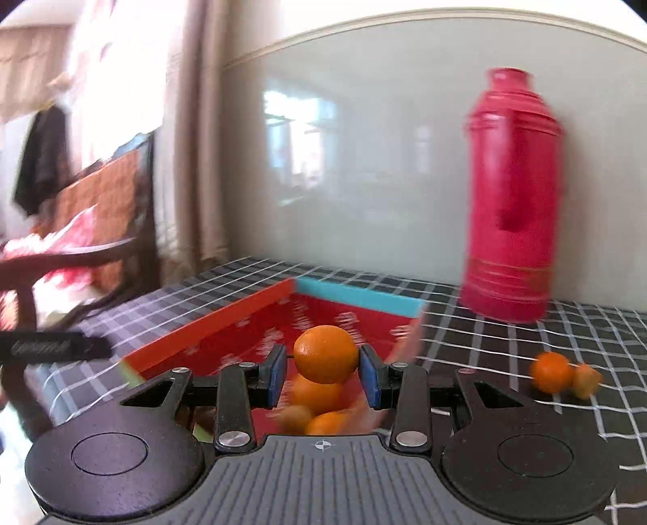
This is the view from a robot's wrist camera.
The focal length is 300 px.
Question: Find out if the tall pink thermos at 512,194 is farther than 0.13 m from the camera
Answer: Yes.

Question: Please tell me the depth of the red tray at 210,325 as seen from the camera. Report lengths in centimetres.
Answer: 26.5 cm, roughly.

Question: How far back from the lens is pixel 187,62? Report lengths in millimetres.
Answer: Roughly 545 mm.

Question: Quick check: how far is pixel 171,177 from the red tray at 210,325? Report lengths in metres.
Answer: I'd say 0.511 m.

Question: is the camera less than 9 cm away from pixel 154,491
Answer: Yes.

